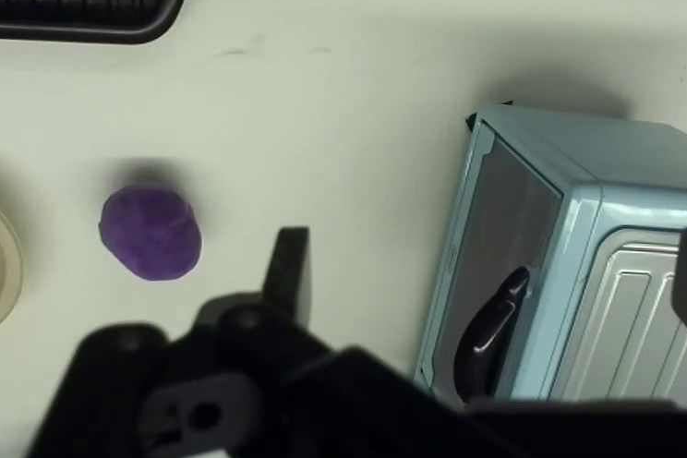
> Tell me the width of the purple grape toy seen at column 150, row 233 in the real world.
7.5 cm
